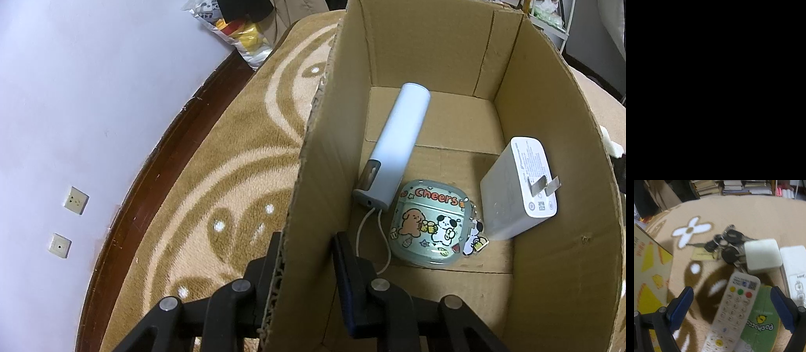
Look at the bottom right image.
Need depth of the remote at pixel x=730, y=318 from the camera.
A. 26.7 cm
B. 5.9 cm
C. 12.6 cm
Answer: C
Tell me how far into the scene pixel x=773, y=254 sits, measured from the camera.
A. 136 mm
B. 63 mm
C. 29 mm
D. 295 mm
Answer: A
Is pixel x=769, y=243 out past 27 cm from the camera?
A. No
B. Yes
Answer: A
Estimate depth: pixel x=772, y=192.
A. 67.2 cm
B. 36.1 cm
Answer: A
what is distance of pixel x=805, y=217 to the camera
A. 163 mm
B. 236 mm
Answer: A
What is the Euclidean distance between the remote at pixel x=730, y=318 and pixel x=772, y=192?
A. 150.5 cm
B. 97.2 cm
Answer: B
